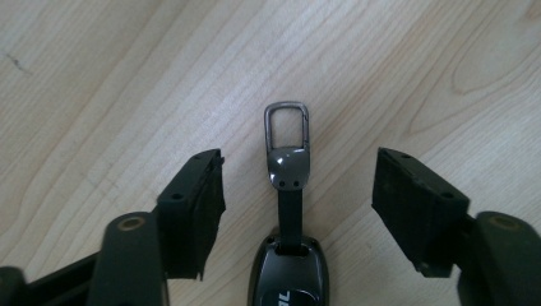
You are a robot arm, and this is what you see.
### distance from camera to the table at 397,70? Not visible? Then just say "n/a".
13.0cm

### Give a pixel on the key fob, and its distance along the optical axis in centimetres. Not visible? Then just say "n/a".
290,282, 13.0cm

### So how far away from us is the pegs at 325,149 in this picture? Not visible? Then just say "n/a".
n/a

